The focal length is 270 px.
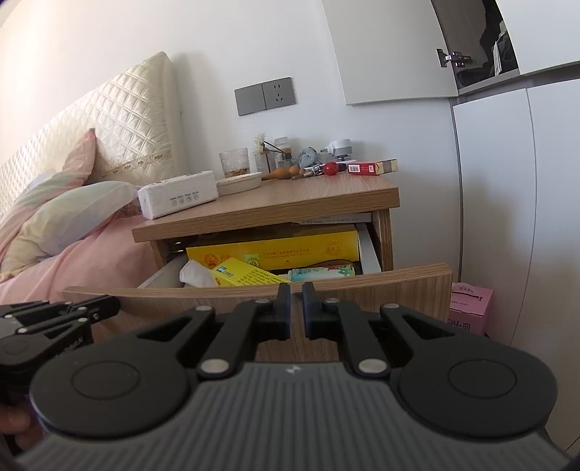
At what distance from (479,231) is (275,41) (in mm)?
811

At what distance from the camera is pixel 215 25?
666 mm

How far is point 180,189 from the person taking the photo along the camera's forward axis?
1.443 ft

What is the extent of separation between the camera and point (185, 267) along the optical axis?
376 millimetres

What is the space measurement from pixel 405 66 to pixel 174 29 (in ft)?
2.500

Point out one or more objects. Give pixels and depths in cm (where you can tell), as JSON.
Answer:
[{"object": "smaller yellow box", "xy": [247, 277]}, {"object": "nightstand", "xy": [290, 203], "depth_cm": 33.0}, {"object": "long yellow box", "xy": [276, 248], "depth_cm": 40.2}]

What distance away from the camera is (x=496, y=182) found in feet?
1.659

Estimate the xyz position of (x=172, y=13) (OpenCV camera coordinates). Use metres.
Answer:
(-0.431, -0.744, 0.654)

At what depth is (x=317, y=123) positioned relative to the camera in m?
0.730

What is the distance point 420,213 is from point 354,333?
78.6cm

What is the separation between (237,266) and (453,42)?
851 mm

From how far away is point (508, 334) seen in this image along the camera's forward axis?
0.468 meters

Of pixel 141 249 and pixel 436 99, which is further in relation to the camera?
pixel 436 99

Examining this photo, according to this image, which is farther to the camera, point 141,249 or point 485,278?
point 485,278

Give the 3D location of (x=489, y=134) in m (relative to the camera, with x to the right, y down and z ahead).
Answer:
(0.464, -0.214, 0.490)

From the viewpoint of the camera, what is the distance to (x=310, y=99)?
28.06 inches

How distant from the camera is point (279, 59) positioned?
68.6cm

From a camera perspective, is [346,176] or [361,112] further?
[361,112]
